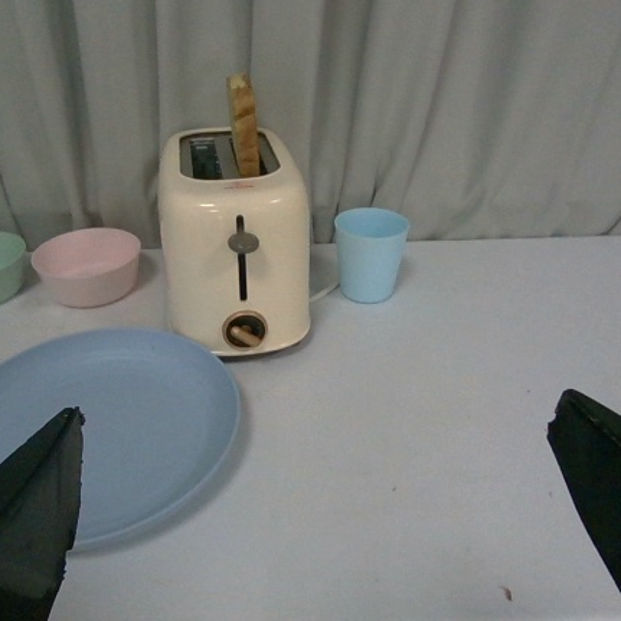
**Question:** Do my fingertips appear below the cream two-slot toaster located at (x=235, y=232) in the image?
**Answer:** yes

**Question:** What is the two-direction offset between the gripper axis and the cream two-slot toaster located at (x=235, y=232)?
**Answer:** left: 0.7 in, down: 5.0 in

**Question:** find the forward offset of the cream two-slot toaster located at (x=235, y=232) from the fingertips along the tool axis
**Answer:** 13.6 in

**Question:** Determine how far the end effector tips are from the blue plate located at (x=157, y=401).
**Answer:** 15.5 in

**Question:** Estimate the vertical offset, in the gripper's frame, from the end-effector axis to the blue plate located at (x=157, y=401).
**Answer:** down: 10.1 in

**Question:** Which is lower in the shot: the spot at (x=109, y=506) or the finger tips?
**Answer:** the spot at (x=109, y=506)

